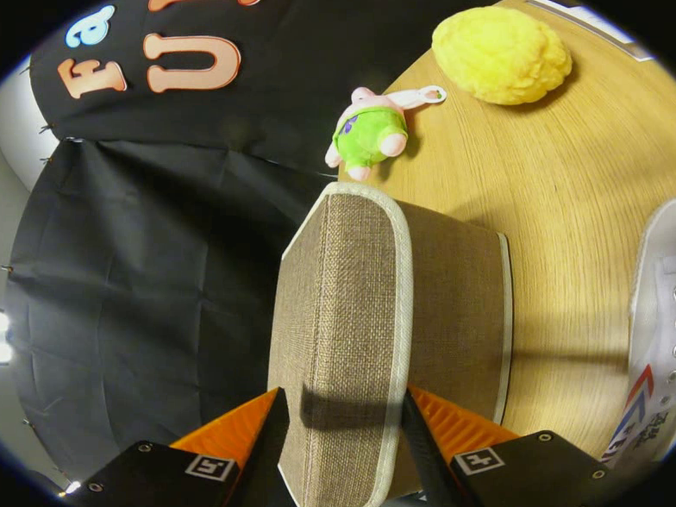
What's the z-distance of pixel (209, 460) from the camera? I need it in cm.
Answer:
I'd estimate 5.7 centimetres.
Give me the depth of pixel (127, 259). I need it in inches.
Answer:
The depth is 33.5 inches.
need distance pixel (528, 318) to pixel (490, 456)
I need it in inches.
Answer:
It's about 8.0 inches.
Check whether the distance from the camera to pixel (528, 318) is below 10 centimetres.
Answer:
No
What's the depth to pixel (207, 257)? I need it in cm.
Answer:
97.3 centimetres or so.
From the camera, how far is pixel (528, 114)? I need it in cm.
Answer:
22.5 centimetres, roughly.
